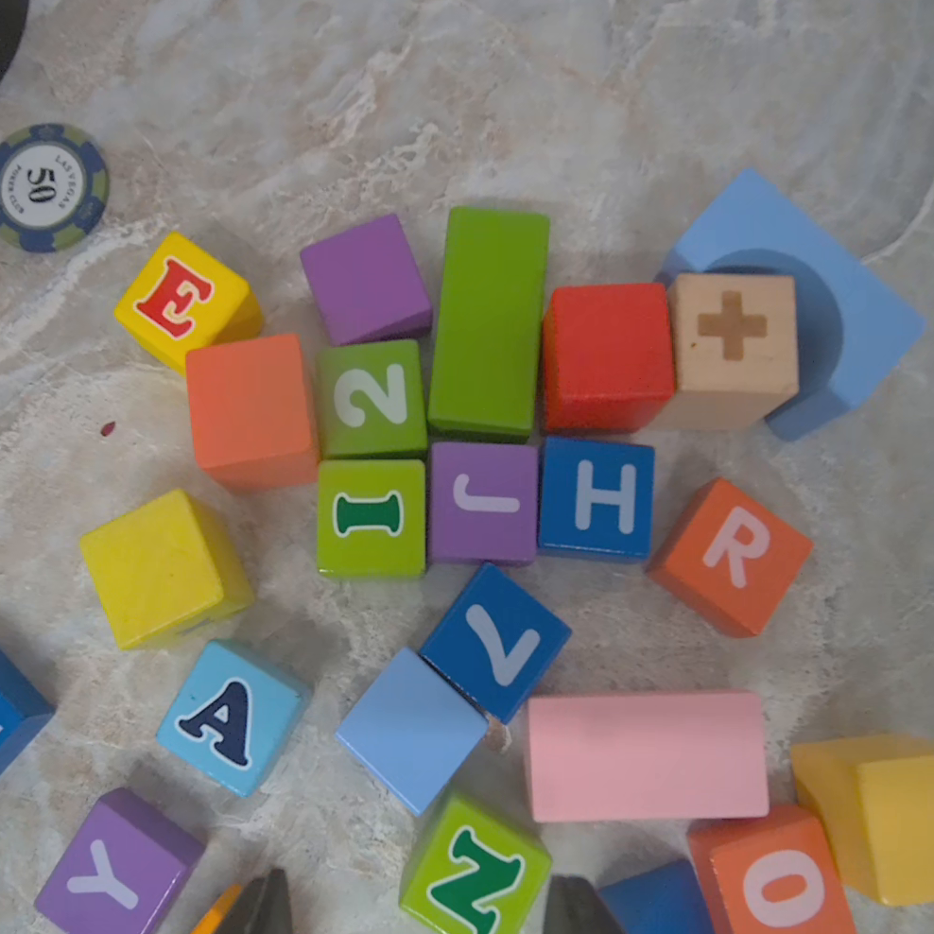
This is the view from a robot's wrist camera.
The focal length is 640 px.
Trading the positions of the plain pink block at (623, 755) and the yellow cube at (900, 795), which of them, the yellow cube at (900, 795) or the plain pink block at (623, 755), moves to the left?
the yellow cube

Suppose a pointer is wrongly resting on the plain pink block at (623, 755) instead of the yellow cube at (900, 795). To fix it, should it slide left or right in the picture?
right

